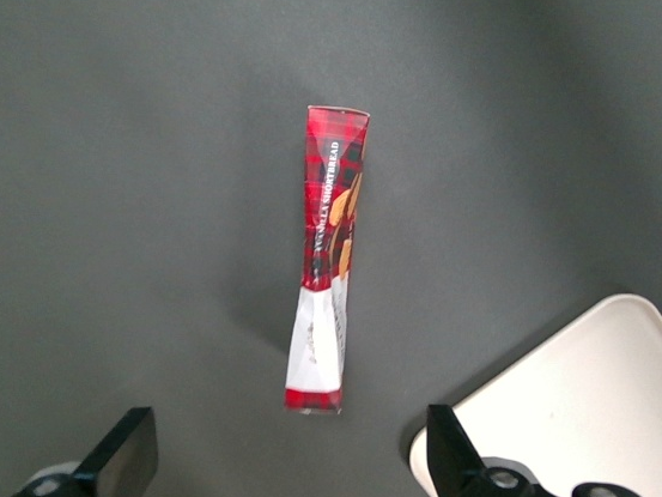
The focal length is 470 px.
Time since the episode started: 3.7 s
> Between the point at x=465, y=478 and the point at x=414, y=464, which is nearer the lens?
the point at x=465, y=478
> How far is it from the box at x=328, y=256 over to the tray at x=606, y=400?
318 mm
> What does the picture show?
A long red plaid and white package of vanilla shortbread lies on a dark grey surface, with a cream-white tray and black gripper fingers at the edges.
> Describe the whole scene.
A narrow red plaid and white vanilla shortbread package lies on a plain dark grey surface. Part of a cream-white tray with rounded corners is visible at the lower right. Two black gripper fingers reach in from the bottom edge.
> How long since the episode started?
It has been 3.7 seconds since the episode started.
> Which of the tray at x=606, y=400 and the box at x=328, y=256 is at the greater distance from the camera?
The tray, I'd say.
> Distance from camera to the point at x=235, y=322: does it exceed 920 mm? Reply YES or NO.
NO
